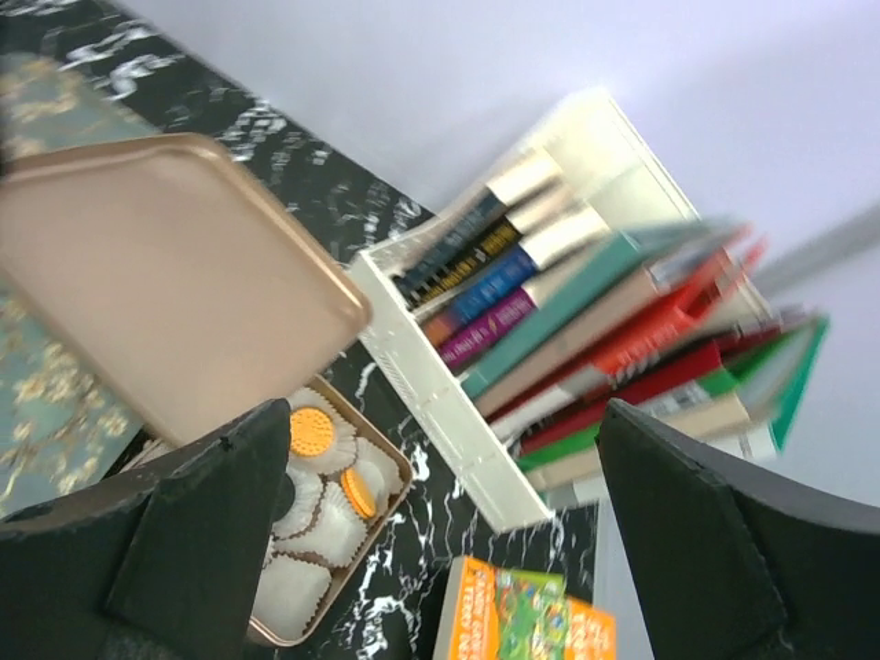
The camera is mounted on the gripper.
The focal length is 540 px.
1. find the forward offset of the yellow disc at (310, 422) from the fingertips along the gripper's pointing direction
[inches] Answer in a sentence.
The approach depth from the fingertips to the yellow disc at (310, 422) is about 7.3 inches.
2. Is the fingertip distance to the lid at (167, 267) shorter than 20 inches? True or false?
True
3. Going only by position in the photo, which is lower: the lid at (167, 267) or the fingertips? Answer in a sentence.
The fingertips are lower in the photo.
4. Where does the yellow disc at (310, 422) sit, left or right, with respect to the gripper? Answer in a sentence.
In this image, the yellow disc at (310, 422) sits on the gripper's left.
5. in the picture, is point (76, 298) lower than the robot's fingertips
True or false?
False.
